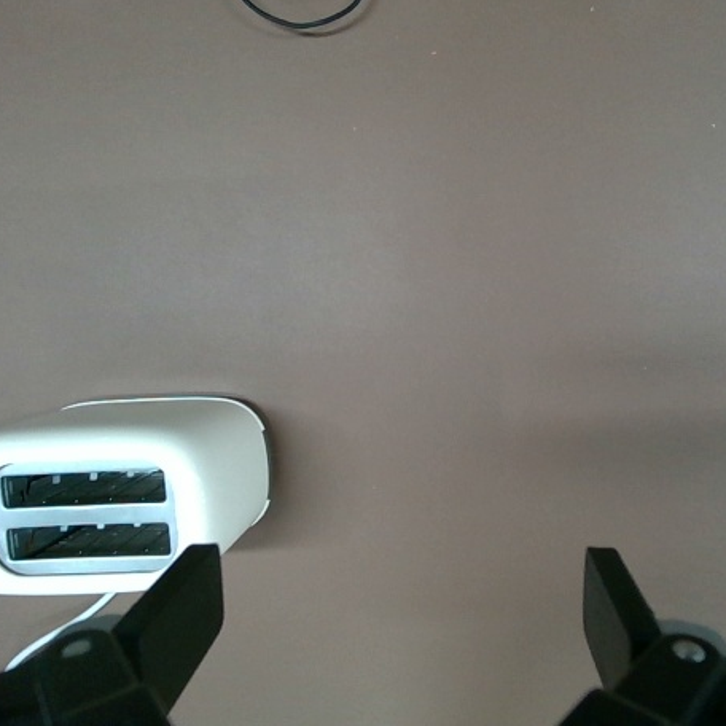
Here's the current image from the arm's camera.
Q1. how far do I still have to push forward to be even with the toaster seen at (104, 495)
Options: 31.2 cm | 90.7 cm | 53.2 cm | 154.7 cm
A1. 31.2 cm

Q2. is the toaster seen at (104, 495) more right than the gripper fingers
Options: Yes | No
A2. No

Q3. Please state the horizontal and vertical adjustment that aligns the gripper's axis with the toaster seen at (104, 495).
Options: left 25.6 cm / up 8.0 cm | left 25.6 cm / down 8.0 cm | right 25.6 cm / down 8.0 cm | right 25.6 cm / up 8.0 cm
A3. left 25.6 cm / down 8.0 cm

